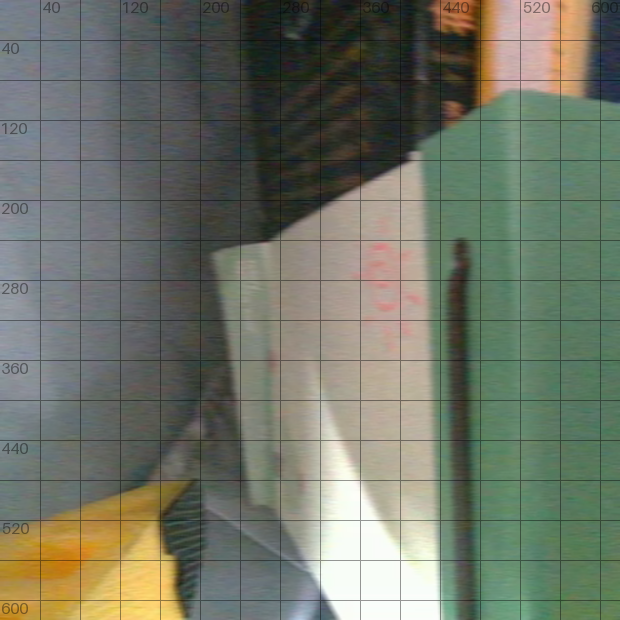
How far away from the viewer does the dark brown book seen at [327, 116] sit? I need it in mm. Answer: 144
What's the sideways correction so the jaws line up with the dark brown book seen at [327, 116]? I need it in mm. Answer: 9 to the left
